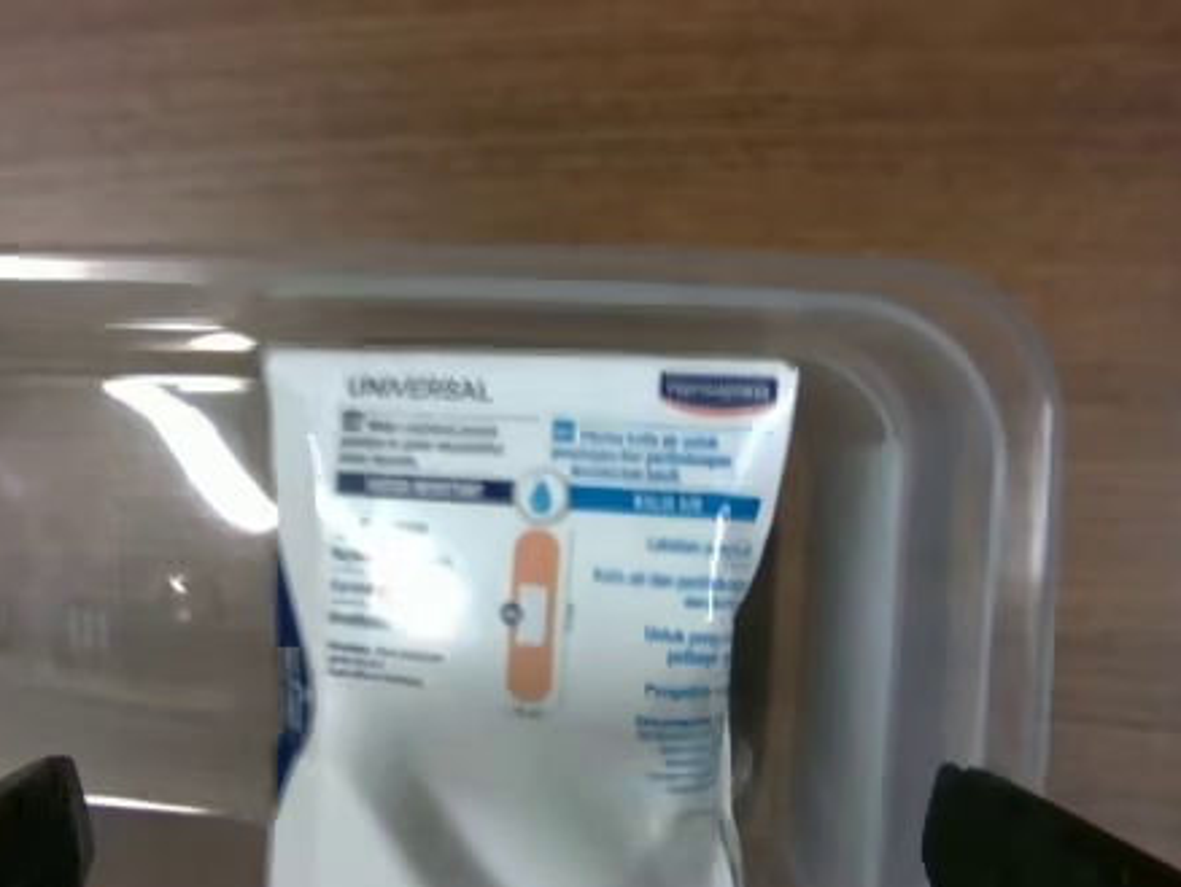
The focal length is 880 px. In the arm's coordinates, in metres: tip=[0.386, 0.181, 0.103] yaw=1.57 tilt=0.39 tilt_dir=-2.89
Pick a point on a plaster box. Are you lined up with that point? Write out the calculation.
Plaster box: at (524, 594)
Going straight down, the gripper lands at: (550, 718)
Error right in the picture ~ -0.004 m
Error up in the picture ~ 0.018 m
Picture right, in the arm's axes = (cos(yaw), sin(yaw)) = (cos(1.57), sin(1.57)) = (0.001, 1.000)
Picture up, in the arm's axes = (-sin(yaw), cos(yaw)) = (-1.000, 0.001)
Move = error right * picture right + error up * picture up = -0.004 * (0.001, 1.000) + 0.018 * (-1.000, 0.001) = (-0.018, -0.004) m
Goal = tip + move = (0.386, 0.181) + (-0.018, -0.004) = (0.368, 0.177) m
Length of the move = sqrt((-0.018)**2 + (-0.004)**2) = 0.018 m
Lined up (within 0.02 m)? 0.018 < 0.02, so yes
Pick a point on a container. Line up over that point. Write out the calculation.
Container: at (969, 351)
Going straight down, the gripper lands at: (550, 718)
Error right in the picture ~ 0.086 m
Error up in the picture ~ 0.060 m
Picture right, in the arm's axes = (cos(yaw), sin(yaw)) = (cos(1.57), sin(1.57)) = (0.001, 1.000)
Picture up, in the arm's axes = (-sin(yaw), cos(yaw)) = (-1.000, 0.001)
Move = error right * picture right + error up * picture up = 0.086 * (0.001, 1.000) + 0.060 * (-1.000, 0.001) = (-0.060, 0.086) m
Goal = tip + move = (0.386, 0.181) + (-0.060, 0.086) = (0.326, 0.267) m
Length of the move = sqrt((-0.060)**2 + 0.086**2) = 0.105 m
Already lined up (within 0.02 m)? 0.105 >= 0.02, so no
